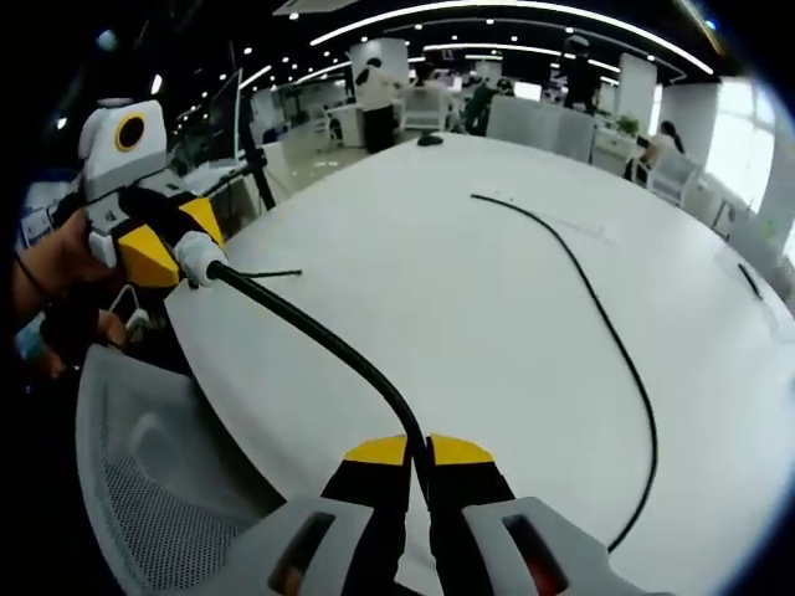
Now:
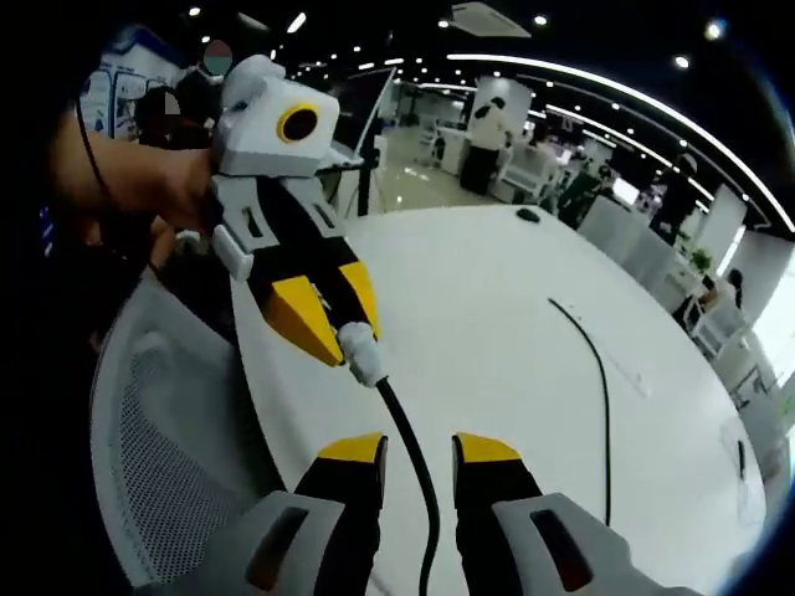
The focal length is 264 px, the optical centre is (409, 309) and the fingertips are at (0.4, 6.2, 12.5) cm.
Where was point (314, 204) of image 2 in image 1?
[165, 184]
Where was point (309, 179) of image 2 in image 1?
[161, 171]
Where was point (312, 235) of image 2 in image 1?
[158, 200]
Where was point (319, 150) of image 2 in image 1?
[159, 145]
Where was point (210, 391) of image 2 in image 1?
[182, 428]
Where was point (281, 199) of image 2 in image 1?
[135, 193]
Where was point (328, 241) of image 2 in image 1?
[172, 198]
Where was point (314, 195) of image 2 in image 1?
[165, 179]
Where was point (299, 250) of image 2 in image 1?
[148, 214]
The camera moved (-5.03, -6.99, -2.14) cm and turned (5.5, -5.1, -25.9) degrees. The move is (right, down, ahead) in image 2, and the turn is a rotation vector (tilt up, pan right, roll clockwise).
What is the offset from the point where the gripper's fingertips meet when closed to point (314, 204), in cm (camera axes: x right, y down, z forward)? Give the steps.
In image 1: (165, 184)
Lens distortion: too large to triangulate
Depth: about 14.1 cm
Right of the camera: about -5.6 cm
Down from the camera: about -6.3 cm
Offset = (right, down, depth) - fingertips = (-5.6, -6.3, 14.1) - (0.4, 6.2, 12.5) = (-6.0, -12.5, 1.6) cm
Between the fingers? no
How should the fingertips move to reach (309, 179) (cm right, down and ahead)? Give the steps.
In image 1: (161, 171)
Lens distortion: too large to triangulate
Depth: about 15.0 cm
Right of the camera: about -6.6 cm
Down from the camera: about -8.6 cm
Offset = (right, down, depth) - fingertips = (-6.6, -8.6, 15.0) - (0.4, 6.2, 12.5) = (-7.0, -14.8, 2.5) cm
Between the fingers? no
